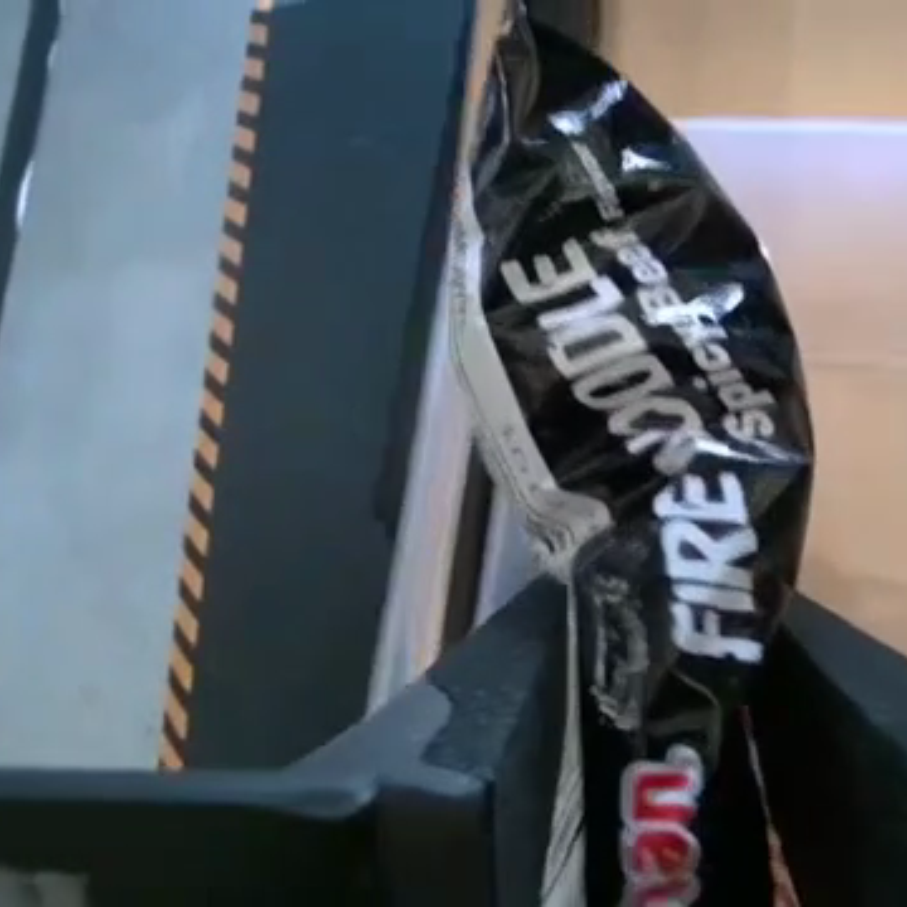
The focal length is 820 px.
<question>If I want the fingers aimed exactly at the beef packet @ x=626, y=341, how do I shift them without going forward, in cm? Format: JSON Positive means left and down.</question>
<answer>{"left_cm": 0.4, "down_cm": -3.7}</answer>
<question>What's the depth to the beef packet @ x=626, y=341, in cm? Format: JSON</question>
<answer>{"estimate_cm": 8.9}</answer>
